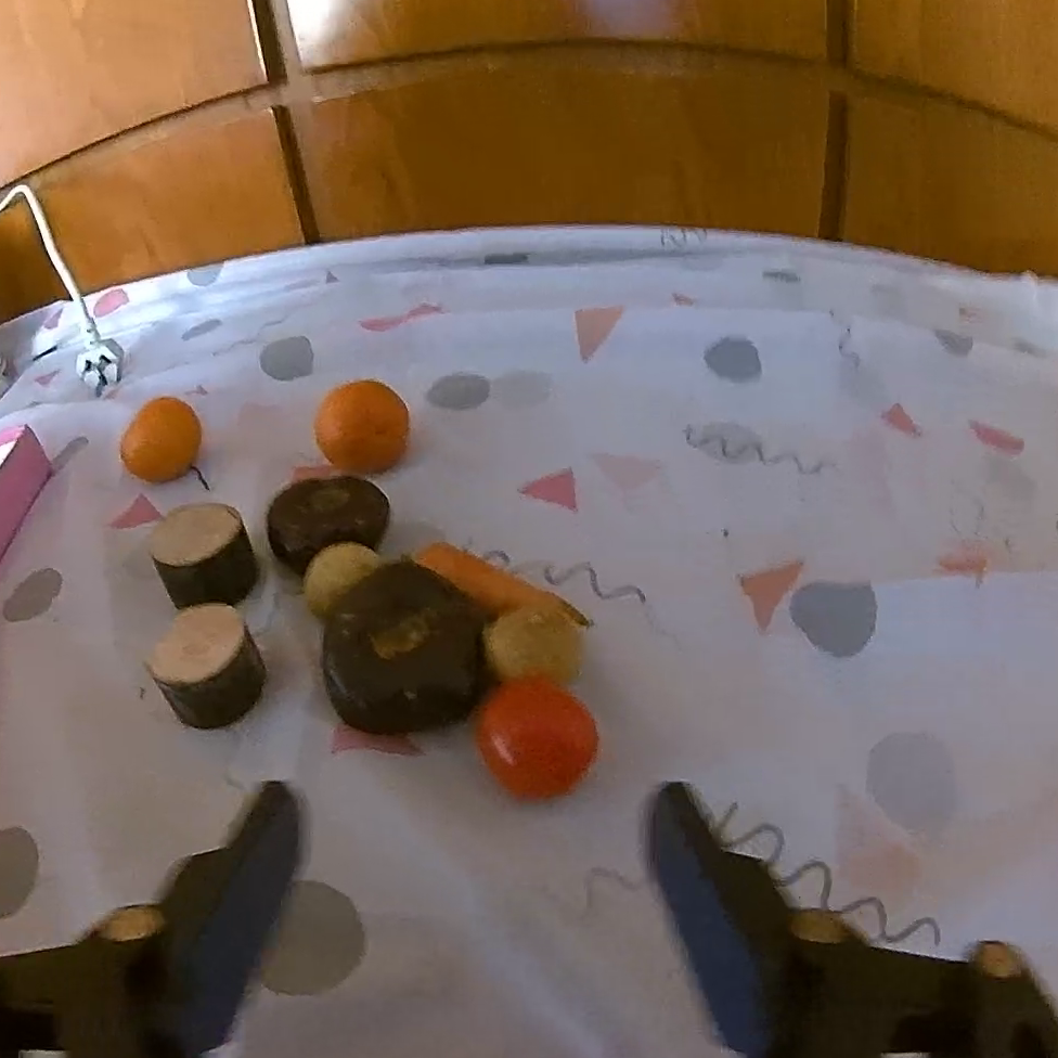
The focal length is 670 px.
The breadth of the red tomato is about 3.0 cm.
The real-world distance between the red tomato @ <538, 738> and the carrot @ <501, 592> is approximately 5.8 cm.
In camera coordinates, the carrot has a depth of 20.2 cm.
